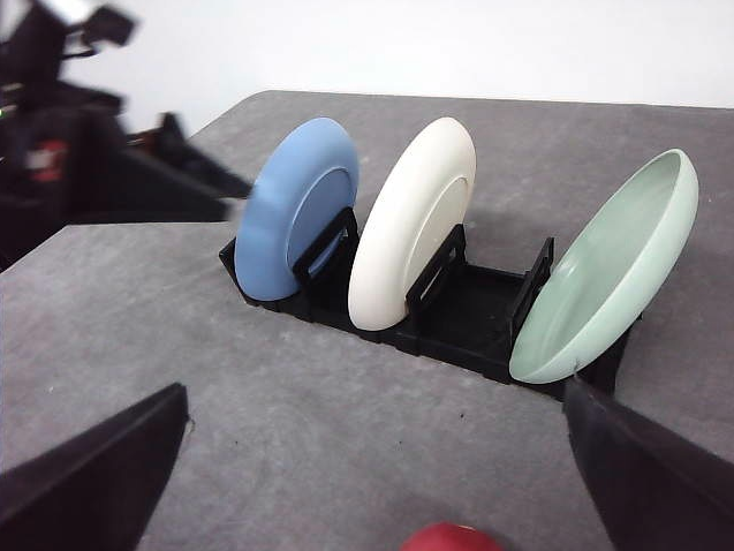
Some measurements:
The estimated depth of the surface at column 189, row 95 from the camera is 1.286 m.
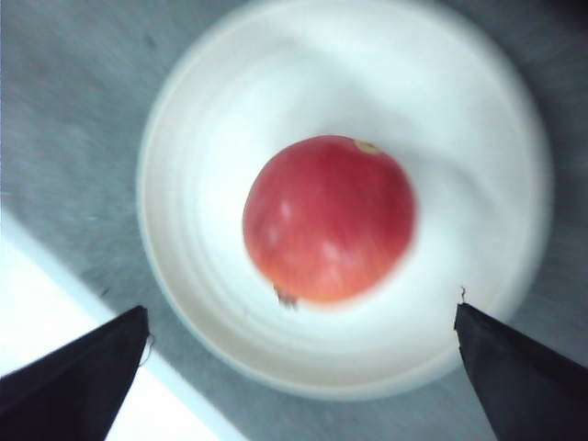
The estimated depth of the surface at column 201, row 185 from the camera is 0.247 m.
